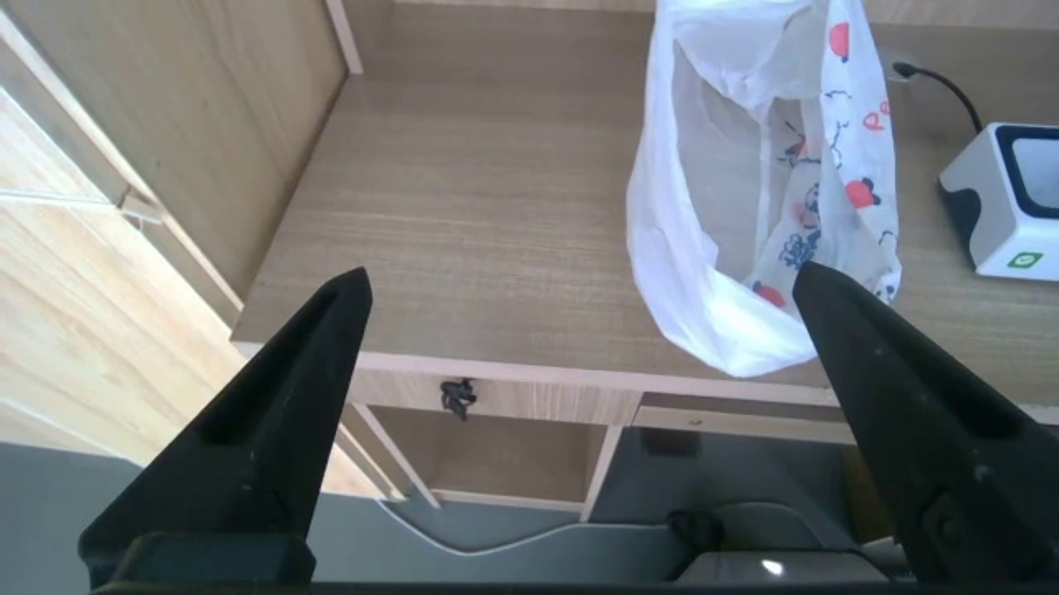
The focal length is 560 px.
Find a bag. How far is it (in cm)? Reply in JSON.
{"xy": [761, 199], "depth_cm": 46.4}
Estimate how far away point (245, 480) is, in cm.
7.5
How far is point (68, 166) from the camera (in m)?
0.299
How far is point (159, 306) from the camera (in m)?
0.429
